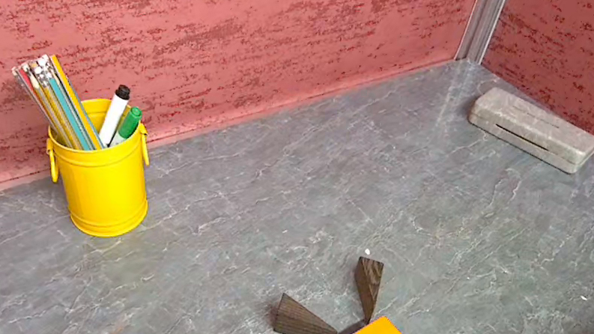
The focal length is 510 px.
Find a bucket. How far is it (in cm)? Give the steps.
Position in the image: (102, 175)
Edge pixels: (63, 185), (144, 178)
Size in pixels = √((144 - 63)² + (185 - 178)²) = 81 px
Real size ≈ 8.6 cm
Depth = focal length × real size / size in pixels = 510 × 8.6 / 81 = 54.1 cm
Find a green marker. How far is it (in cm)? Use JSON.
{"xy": [132, 116], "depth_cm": 53.1}
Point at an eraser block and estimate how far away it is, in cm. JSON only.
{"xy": [506, 116], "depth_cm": 72.7}
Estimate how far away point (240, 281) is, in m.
0.553
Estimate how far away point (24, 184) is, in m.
0.644
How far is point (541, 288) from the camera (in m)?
0.560
